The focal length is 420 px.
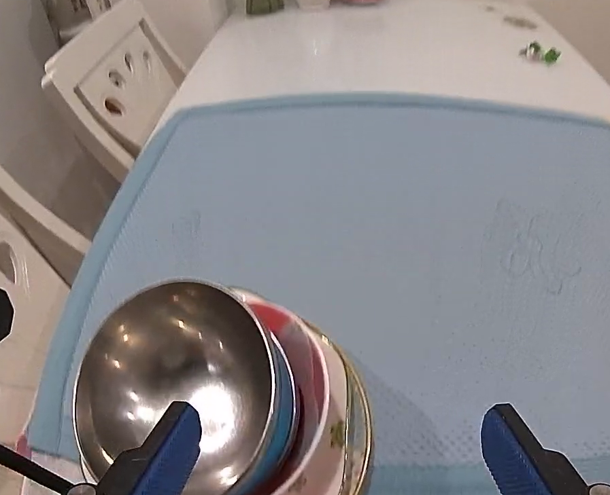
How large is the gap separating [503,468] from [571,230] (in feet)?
1.194

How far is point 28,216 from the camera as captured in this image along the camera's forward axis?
46.0 centimetres

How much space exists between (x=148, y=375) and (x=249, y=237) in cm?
21.6

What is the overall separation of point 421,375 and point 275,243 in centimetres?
18.3

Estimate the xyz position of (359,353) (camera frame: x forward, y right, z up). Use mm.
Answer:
(315, 42, -82)

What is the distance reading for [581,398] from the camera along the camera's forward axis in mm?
261

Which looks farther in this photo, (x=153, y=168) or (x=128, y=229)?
(x=153, y=168)

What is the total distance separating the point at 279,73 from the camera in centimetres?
65.5

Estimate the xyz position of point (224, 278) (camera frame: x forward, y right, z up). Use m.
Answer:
(0.379, -0.074, -0.028)

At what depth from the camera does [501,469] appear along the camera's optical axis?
0.089m

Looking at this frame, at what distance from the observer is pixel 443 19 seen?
0.787 meters

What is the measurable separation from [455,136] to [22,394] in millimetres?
596

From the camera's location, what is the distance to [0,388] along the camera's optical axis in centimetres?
35.5

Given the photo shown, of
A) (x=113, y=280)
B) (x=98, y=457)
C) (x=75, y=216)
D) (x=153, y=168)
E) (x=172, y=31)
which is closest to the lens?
(x=98, y=457)

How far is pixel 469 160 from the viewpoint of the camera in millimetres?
446

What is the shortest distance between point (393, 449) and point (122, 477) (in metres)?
0.232

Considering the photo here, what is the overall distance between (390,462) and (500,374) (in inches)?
4.31

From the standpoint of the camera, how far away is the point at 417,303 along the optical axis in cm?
33.8

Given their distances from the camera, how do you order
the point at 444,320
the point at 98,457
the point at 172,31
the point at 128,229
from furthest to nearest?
the point at 172,31
the point at 128,229
the point at 444,320
the point at 98,457

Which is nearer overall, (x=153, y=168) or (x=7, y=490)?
(x=7, y=490)

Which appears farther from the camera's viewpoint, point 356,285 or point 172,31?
point 172,31

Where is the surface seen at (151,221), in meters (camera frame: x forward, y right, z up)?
(0.442, -0.170, 0.032)

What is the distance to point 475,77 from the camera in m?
0.594
